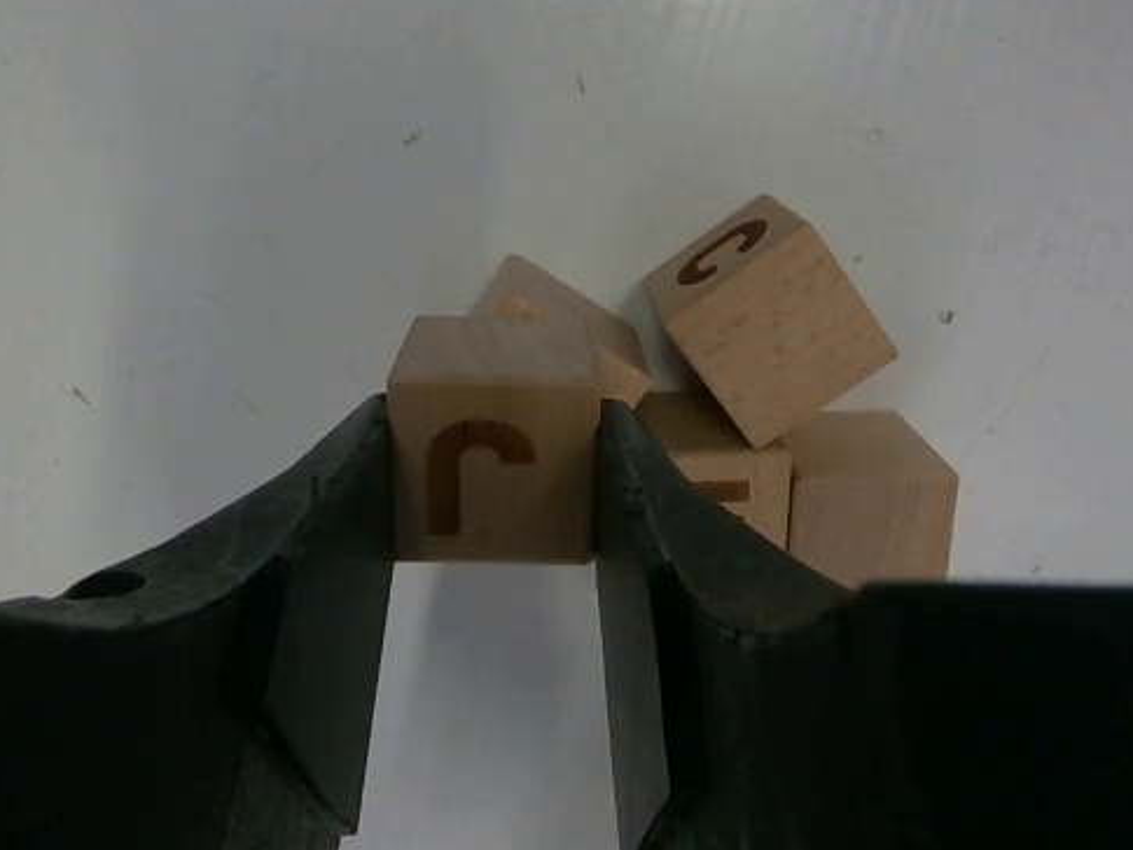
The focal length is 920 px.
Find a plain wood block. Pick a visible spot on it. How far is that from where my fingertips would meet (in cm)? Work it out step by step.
Where the fingertips would meet: pixel (497, 417), depth: about 14.9 cm
Plain wood block: pixel (872, 489), depth: about 16.3 cm
Ahead = object depth - fingertip depth = 16.3 - 14.9 = 1.4 cm
Right of the fingertips: about 6.6 cm
Down from the fingertips: about 1.5 cm
Straight-line distance = sqrt(ahead^2 + right^2 + down^2) = sqrt(1.4^2 + 6.6^2 + 1.5^2) = 6.9 cm
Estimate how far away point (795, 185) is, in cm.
17.7
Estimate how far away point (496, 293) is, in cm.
17.5
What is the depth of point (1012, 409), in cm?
19.0
